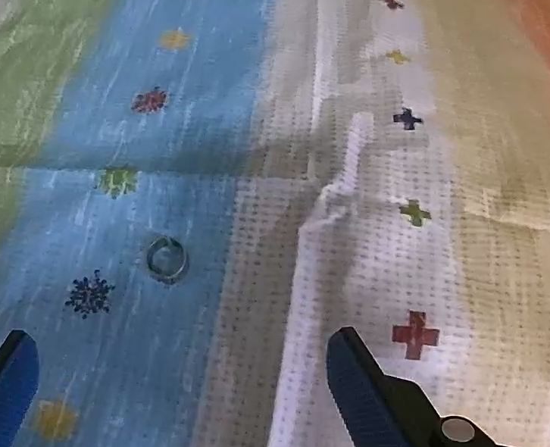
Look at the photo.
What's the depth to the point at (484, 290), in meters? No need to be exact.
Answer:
Around 0.19 m.
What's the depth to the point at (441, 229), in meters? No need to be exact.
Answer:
Around 0.21 m.
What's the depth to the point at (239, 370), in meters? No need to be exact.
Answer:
Around 0.18 m.
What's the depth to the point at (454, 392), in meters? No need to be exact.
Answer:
Around 0.17 m.
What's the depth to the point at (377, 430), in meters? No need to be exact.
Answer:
Around 0.09 m.
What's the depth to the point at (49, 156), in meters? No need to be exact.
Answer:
Around 0.23 m.
